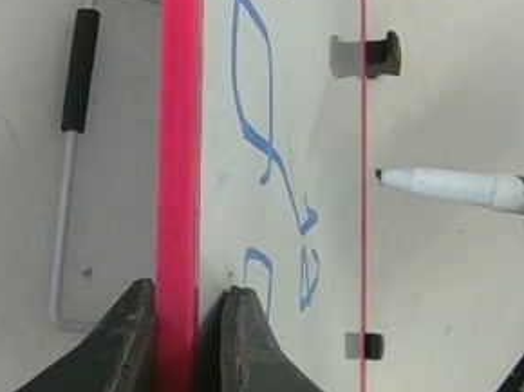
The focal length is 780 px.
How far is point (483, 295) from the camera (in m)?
0.469
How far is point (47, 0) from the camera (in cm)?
33.2
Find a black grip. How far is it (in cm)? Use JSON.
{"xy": [85, 20], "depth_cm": 33.5}
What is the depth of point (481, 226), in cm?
46.9
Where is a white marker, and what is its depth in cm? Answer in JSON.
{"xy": [512, 196], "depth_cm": 19.8}
